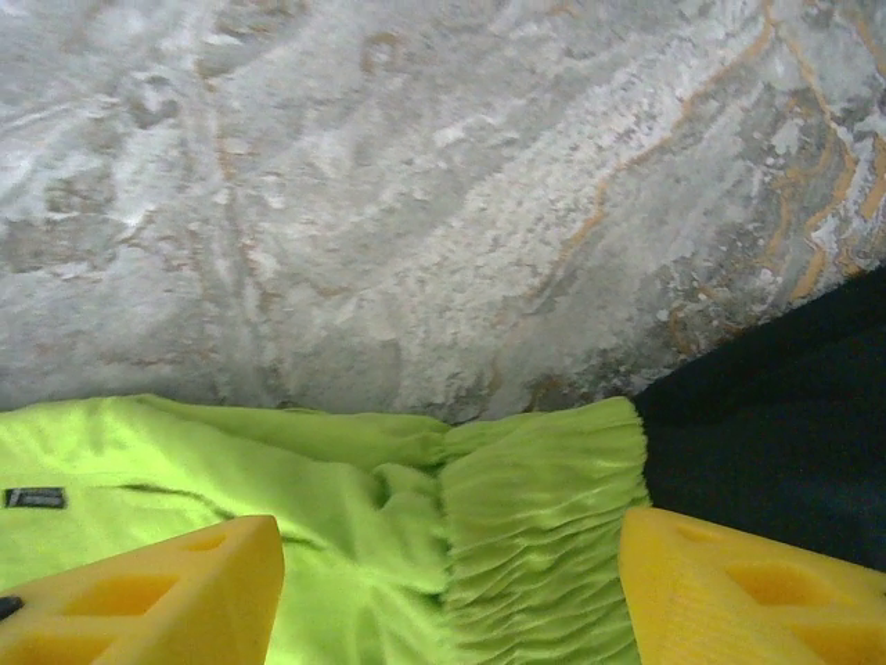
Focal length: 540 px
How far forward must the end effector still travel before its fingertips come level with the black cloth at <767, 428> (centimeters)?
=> 4.5 centimeters
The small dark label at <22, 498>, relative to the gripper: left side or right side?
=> left
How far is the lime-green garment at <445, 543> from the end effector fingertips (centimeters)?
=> 6.5 centimeters
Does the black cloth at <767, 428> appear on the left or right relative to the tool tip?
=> right
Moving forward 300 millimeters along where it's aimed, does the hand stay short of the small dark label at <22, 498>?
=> no
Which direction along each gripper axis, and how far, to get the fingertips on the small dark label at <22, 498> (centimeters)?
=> left by 20.3 centimeters, down by 10.9 centimeters, forward by 13.0 centimeters
